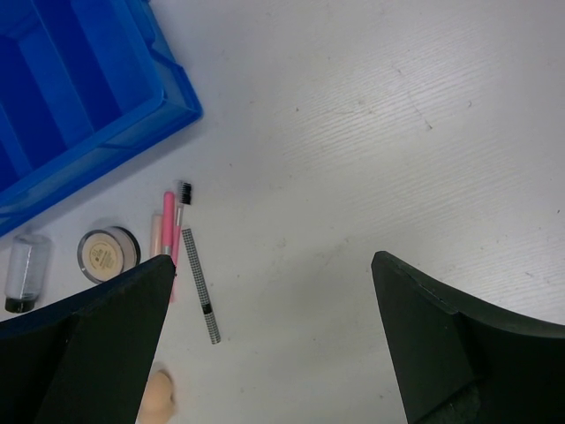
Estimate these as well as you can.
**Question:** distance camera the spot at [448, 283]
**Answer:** It's 32 centimetres away.

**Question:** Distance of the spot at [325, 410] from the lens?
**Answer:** Looks like 37 centimetres.

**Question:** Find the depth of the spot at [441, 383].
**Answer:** It's 8 centimetres away.

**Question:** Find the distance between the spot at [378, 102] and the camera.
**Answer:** It's roughly 32 centimetres from the lens.

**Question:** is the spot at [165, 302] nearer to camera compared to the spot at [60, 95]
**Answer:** Yes

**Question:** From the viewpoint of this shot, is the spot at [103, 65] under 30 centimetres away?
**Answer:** No

